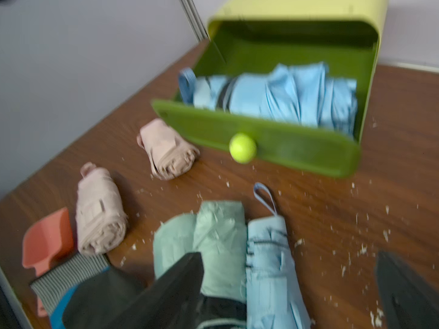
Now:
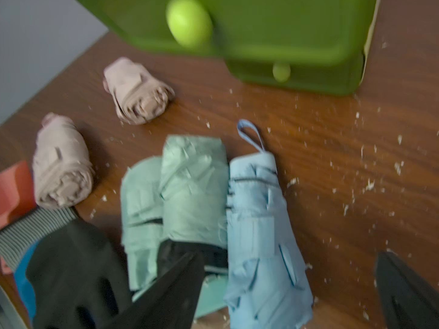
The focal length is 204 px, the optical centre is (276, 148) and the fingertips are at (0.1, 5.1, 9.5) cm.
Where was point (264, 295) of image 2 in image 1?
out of view
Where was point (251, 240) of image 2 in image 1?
[269, 298]
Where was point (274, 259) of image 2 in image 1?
[286, 316]
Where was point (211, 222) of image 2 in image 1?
[234, 279]
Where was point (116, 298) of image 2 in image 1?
out of view
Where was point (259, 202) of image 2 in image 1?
[274, 263]
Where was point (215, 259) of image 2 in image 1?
[237, 313]
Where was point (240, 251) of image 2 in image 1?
[259, 307]
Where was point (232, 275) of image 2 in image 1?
[252, 328]
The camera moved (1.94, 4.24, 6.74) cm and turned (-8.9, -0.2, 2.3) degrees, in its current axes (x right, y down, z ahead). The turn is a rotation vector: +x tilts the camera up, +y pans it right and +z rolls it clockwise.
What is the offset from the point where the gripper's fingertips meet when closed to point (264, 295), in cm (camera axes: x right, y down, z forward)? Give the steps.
In image 1: out of view, so can't triangulate
Estimated depth ~ 16.3 cm
Right of the camera ~ -1.0 cm
Down from the camera ~ 11.0 cm
From the fingertips = (right, down, depth) - fingertips = (-1.0, 11.0, 16.3) - (0.1, 5.1, 9.5) = (-1.1, 5.9, 6.8) cm
Between the fingers? no
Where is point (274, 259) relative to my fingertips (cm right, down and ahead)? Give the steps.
In image 1: (286, 316)
Lens distortion: small
With the camera's turn undone = (286, 316) rotated by (8.9, 0.2, -2.3) degrees = (291, 268)
Parallax in x = 291 - 274 = 17 px
Pixels from centre = 291 - 276 = 15 px
Depth = (focal length * move right - pixels from centre * move ahead) / parallax = (204 * 1.94 - 15 * 6.74) / 17 = (395.76 - 101.1) / 17 = 294.66 / 17 = 17.3 cm
Right of the camera ~ -0.2 cm
Down from the camera ~ 8.8 cm
From the fingertips = (right, down, depth) - fingertips = (-0.2, 8.8, 17.3) - (0.1, 5.1, 9.5) = (-0.3, 3.7, 7.8) cm
Between the fingers? no
